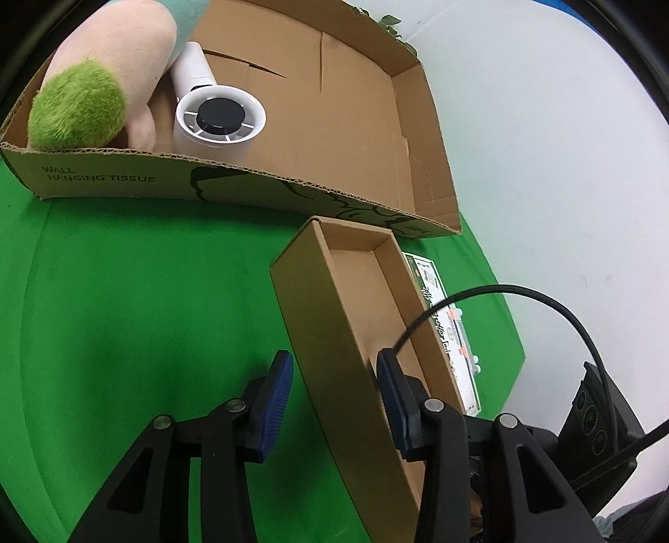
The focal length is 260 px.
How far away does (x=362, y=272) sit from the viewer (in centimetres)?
22.6

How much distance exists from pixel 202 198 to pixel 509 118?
899mm

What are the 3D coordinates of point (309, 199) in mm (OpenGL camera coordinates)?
(-24, 79, -218)

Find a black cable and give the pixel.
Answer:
(544, 301)

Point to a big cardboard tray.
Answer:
[126,176]

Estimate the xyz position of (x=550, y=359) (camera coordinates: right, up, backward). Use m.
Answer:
(0.628, -0.209, -0.540)

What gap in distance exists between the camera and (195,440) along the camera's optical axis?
61 mm

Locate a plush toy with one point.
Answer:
[96,84]

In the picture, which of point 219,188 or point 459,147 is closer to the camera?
point 219,188

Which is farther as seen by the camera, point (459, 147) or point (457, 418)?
point (459, 147)

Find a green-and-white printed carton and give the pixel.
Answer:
[443,330]

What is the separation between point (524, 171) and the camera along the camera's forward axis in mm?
562

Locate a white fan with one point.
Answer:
(218, 121)

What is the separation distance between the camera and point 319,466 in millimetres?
159

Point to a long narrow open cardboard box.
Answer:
(360,293)

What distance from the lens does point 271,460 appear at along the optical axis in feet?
0.469

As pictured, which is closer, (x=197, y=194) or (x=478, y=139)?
(x=197, y=194)

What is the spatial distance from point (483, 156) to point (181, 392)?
0.913 meters

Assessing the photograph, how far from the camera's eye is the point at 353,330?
145mm

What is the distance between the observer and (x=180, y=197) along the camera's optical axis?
6.88 inches

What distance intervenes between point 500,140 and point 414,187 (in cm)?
54.8

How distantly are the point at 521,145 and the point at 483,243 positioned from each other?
0.357m

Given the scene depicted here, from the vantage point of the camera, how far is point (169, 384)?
12.8 centimetres
